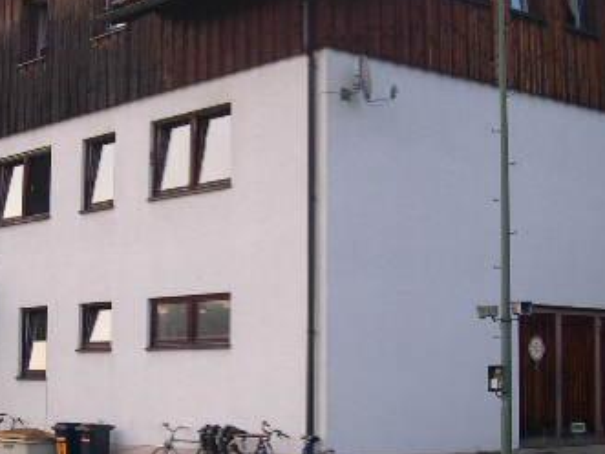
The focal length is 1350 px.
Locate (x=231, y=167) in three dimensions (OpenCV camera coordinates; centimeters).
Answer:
(-100, -84, 1896)

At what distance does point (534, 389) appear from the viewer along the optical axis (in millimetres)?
20162

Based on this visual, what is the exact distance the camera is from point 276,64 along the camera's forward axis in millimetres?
18311

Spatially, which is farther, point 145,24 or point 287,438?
point 145,24

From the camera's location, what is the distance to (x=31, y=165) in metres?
23.4

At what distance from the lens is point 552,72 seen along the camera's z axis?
21.0m

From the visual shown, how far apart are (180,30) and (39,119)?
4281 millimetres

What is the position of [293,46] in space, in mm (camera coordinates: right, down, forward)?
(-125, -2411, 18094)

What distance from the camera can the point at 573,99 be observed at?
21.3 m

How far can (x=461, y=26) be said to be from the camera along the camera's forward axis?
19.6 m

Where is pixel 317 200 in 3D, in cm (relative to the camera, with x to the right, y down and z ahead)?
(19, -34, 1754)

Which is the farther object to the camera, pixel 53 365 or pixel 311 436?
pixel 53 365

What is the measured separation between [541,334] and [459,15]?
4856 millimetres

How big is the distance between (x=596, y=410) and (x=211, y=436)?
21.8ft

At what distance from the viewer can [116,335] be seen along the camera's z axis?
20.7m

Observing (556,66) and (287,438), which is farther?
(556,66)

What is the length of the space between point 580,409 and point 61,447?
7.97 m

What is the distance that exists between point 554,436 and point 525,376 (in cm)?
106

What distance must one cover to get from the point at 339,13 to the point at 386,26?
2.88 ft

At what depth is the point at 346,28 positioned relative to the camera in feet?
59.1

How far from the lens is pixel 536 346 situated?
19400 millimetres
